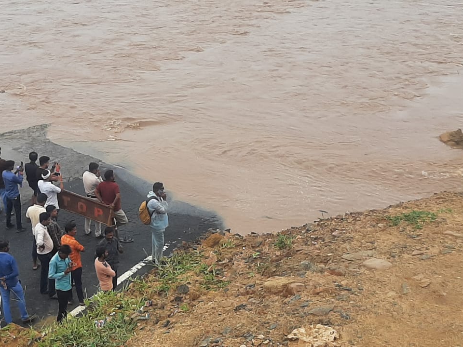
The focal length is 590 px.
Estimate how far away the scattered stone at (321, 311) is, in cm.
685.2
